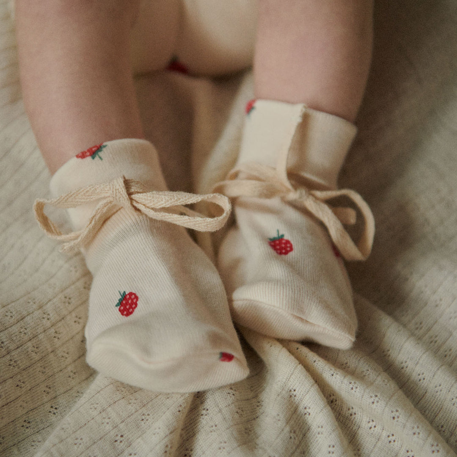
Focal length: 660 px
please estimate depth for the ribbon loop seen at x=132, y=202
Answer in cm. 24.7
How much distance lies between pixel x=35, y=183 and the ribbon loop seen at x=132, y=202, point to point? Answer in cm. 6.5
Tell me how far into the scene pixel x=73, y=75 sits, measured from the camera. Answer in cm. 25.8
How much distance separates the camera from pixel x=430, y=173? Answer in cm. 31.7
